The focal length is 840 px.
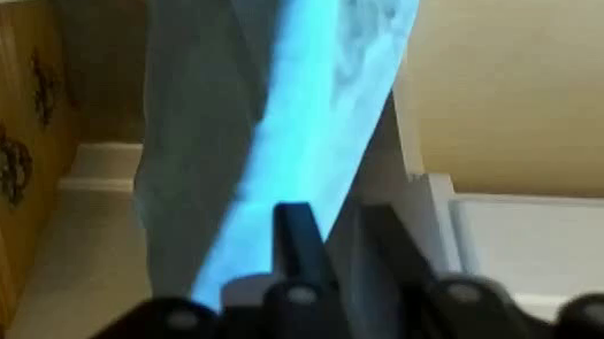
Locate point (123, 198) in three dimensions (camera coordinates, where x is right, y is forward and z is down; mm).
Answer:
(-256, 1186, 41)

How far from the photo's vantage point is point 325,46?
24.9 centimetres

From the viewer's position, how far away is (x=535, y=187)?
45.86 inches

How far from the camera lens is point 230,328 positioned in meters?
0.128

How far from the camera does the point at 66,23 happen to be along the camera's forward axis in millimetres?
1136

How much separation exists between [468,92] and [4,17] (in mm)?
559

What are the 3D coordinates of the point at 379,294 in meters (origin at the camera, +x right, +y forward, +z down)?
(0.014, 0.158, 0.023)

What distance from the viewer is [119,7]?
3.701 ft

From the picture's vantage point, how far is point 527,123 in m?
1.099

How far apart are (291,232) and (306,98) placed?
113 millimetres

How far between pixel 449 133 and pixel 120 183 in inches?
18.23

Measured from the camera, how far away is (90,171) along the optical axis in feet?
3.984

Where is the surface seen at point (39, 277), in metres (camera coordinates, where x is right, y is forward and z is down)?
(-0.333, 1.040, 0.138)

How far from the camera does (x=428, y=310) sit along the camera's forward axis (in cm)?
13.2

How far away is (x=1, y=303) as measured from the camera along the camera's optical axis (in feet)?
2.966
